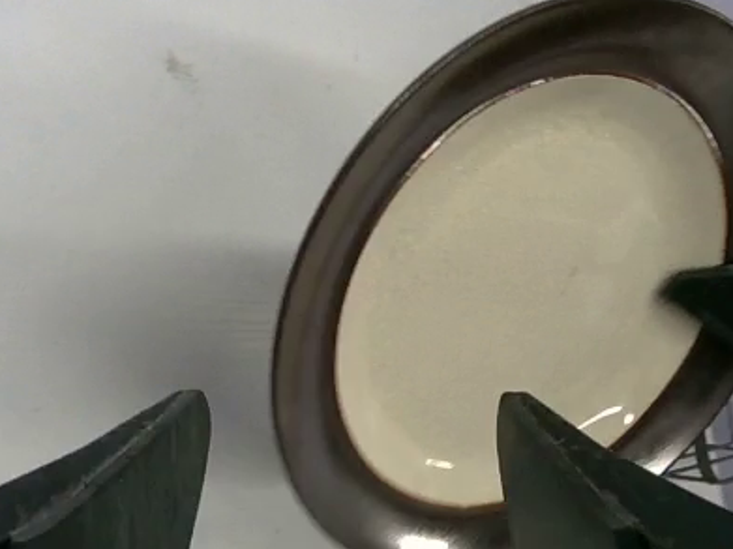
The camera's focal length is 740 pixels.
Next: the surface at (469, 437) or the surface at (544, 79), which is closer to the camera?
the surface at (544, 79)
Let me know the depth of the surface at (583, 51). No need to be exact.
220 mm
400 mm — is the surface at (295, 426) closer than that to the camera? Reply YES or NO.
YES
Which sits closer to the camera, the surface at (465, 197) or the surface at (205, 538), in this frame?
the surface at (465, 197)
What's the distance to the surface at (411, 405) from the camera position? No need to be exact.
253 mm
